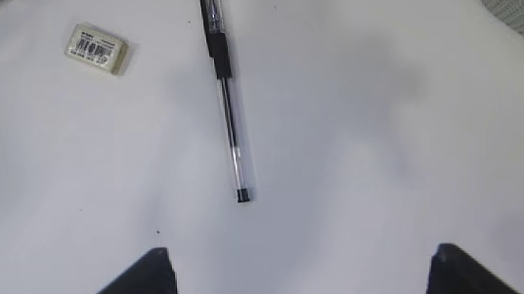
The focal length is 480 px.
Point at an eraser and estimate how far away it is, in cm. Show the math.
Pixel: (96, 48)
Edges: (90, 64), (104, 31)
Size in pixels = sqrt((104 - 90)**2 + (64 - 31)**2) = 36 px
True size ~ 2.4 cm
Distance = focal length * true size / size in pixels = 480 * 2.4 / 36 = 32.0 cm
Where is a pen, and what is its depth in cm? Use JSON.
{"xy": [225, 90], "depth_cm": 31.9}
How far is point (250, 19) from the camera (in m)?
0.33
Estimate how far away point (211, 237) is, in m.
0.32
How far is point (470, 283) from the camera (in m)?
0.10
